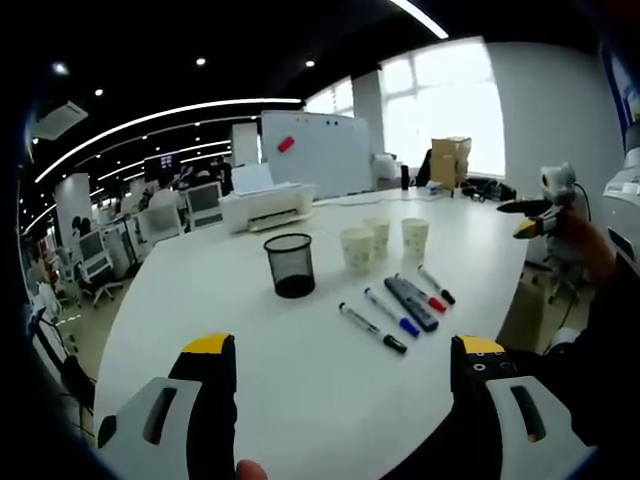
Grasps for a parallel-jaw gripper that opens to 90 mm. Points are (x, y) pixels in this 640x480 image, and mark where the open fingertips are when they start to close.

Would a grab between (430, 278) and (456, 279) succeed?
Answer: No

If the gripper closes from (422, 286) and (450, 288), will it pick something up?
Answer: Yes

